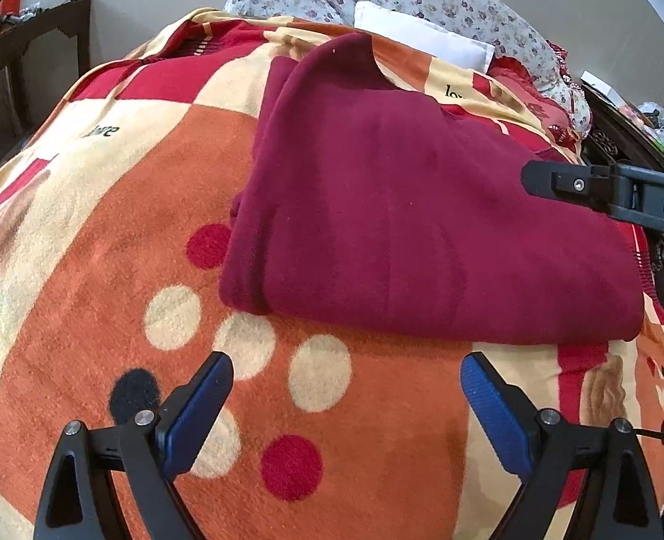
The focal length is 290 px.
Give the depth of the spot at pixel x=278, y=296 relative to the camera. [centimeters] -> I'd estimate 13.3 cm.
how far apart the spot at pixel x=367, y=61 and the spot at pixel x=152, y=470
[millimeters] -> Estimated: 295 mm.
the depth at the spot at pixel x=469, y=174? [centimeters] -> 18.9 cm, roughly.
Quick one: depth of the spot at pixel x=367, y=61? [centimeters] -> It's roughly 21.4 cm from the lens.
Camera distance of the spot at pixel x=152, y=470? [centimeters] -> Maybe 4.7 cm.
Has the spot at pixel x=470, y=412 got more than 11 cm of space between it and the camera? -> Yes.
